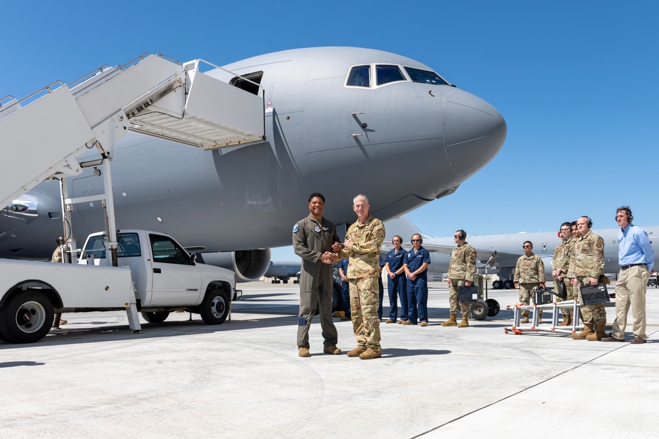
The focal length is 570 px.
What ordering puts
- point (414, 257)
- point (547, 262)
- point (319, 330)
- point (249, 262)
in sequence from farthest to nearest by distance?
point (547, 262) → point (249, 262) → point (414, 257) → point (319, 330)

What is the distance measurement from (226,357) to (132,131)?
263 inches

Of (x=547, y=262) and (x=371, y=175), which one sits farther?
(x=547, y=262)

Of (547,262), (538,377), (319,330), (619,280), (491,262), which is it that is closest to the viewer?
(538,377)

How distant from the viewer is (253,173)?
35.6ft

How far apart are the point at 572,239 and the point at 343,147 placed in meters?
4.13

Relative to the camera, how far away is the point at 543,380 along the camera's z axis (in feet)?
15.2

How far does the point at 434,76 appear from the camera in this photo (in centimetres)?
1070

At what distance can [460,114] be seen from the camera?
965 cm

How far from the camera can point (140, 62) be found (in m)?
9.45

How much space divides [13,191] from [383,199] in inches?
233

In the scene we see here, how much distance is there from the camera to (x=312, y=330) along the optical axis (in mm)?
9258

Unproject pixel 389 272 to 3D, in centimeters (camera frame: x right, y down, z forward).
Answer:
(119, 105, 1127)

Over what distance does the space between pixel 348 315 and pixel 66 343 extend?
5385 millimetres

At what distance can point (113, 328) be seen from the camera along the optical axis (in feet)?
33.1

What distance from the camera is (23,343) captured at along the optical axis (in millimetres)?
7512

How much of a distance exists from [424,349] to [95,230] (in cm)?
915

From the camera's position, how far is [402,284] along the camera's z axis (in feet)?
35.8

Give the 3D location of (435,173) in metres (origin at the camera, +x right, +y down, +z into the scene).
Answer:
(1.85, -0.80, 9.98)

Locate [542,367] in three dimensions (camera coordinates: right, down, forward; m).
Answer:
(1.98, 1.37, 5.30)

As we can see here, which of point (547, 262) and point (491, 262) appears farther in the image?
point (547, 262)

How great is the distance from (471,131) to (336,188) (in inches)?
102

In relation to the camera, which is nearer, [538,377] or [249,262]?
[538,377]
